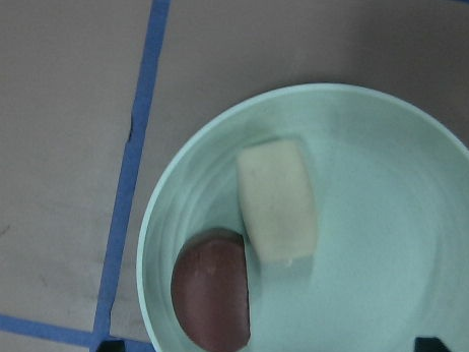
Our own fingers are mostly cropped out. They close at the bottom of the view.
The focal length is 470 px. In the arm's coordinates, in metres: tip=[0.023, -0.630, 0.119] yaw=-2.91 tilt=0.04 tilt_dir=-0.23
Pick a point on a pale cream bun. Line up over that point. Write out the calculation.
Pale cream bun: pixel (279, 199)
Spot straight below the gripper: (257, 261)
Offset right in the image ~ 0.012 m
Offset up in the image ~ 0.038 m
Image right, in the arm's axes = (cos(yaw), sin(yaw)) = (cos(-2.91), sin(-2.91)) = (-0.973, -0.230)
Image up, in the arm's axes = (-sin(yaw), cos(yaw)) = (0.230, -0.973)
Move = offset right * image right + offset up * image up = 0.012 * (-0.973, -0.230) + 0.038 * (0.230, -0.973) = (-0.003, -0.040) m
Target = tip + move = (0.023, -0.630) + (-0.003, -0.040) = (0.020, -0.670) m
Length of the move = sqrt((-0.003)**2 + (-0.040)**2) = 0.040 m
Already lined up (within 0.02 m)? 0.040 >= 0.02, so no
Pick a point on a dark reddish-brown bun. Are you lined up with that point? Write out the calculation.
Dark reddish-brown bun: pixel (212, 292)
Spot straight below the gripper: (257, 261)
Offset right in the image ~ -0.024 m
Offset up in the image ~ -0.005 m
Image right, in the arm's axes = (cos(yaw), sin(yaw)) = (cos(-2.91), sin(-2.91)) = (-0.973, -0.230)
Image up, in the arm's axes = (-sin(yaw), cos(yaw)) = (0.230, -0.973)
Move = offset right * image right + offset up * image up = -0.024 * (-0.973, -0.230) + (-0.005) * (0.230, -0.973) = (0.022, 0.010) m
Target = tip + move = (0.023, -0.630) + (0.022, 0.010) = (0.045, -0.620) m
Length of the move = sqrt(0.022**2 + 0.010**2) = 0.024 m
Lined up (within 0.02 m)? 0.024 >= 0.02, so no
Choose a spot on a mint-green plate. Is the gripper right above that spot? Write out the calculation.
Mint-green plate: pixel (389, 271)
Spot straight below the gripper: (257, 261)
Offset right in the image ~ 0.077 m
Offset up in the image ~ -0.006 m
Image right, in the arm's axes = (cos(yaw), sin(yaw)) = (cos(-2.91), sin(-2.91)) = (-0.973, -0.230)
Image up, in the arm's axes = (-sin(yaw), cos(yaw)) = (0.230, -0.973)
Move = offset right * image right + offset up * image up = 0.077 * (-0.973, -0.230) + (-0.006) * (0.230, -0.973) = (-0.076, -0.012) m
Target = tip + move = (0.023, -0.630) + (-0.076, -0.012) = (-0.053, -0.642) m
Length of the move = sqrt((-0.076)**2 + (-0.012)**2) = 0.077 m
Lined up (within 0.02 m)? 0.077 >= 0.02, so no
